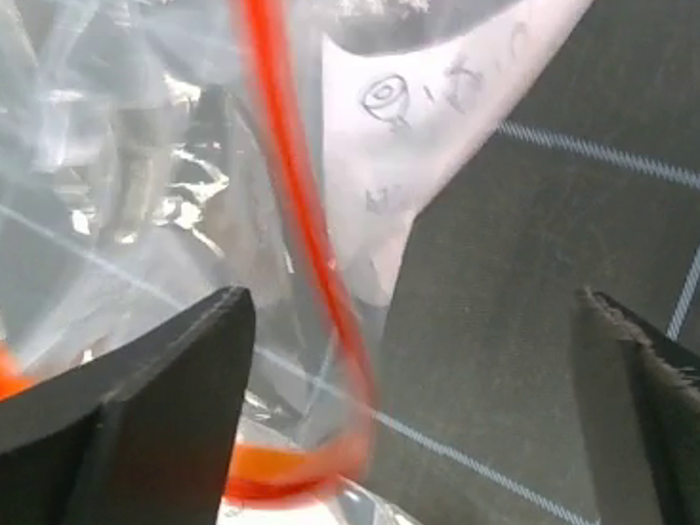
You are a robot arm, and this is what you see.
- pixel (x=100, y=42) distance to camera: 34.9 cm
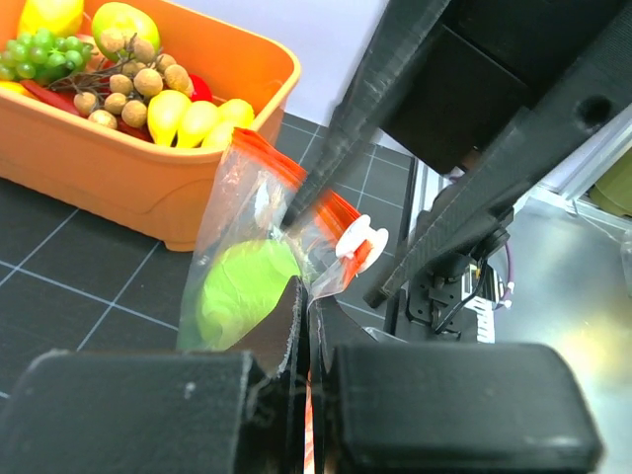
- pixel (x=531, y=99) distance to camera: 13.4 cm
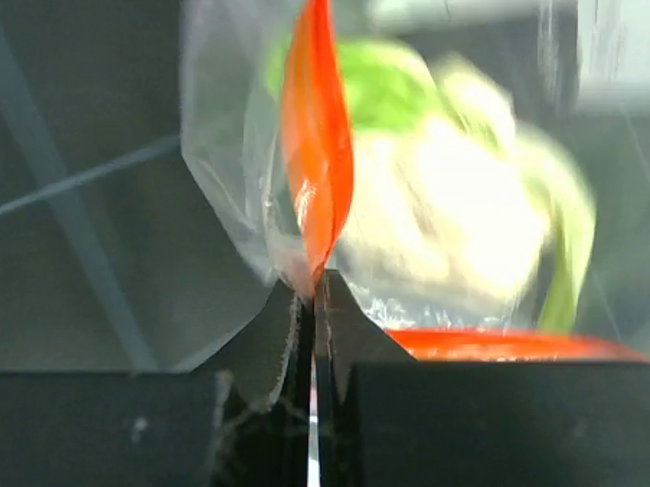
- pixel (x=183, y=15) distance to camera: 30.1 cm
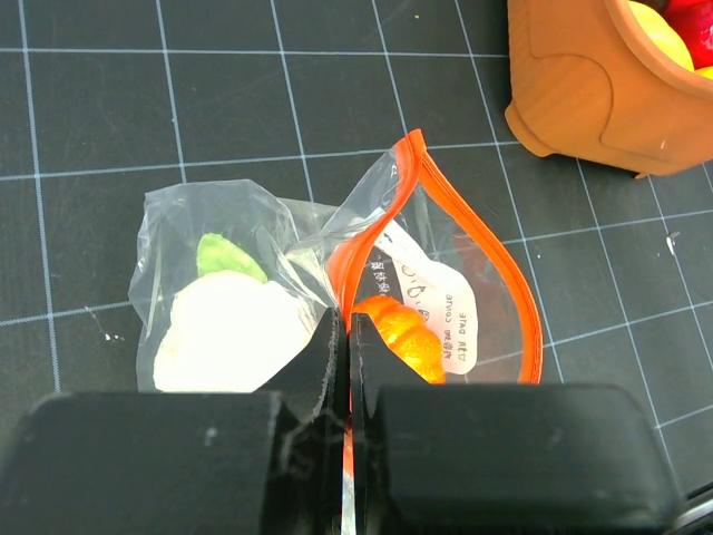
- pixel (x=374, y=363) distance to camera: 9.8 cm
